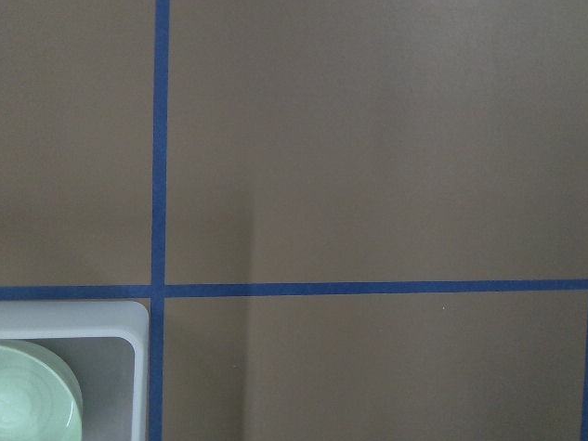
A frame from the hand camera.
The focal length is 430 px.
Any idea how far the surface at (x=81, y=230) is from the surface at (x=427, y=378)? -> 12 inches
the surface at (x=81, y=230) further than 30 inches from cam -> no
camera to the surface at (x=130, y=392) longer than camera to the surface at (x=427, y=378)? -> no
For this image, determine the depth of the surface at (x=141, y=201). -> 13 inches
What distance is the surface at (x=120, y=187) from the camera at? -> 13 inches
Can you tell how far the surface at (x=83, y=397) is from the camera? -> 13 inches
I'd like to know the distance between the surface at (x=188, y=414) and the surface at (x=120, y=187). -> 7 inches
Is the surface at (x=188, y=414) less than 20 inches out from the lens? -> yes
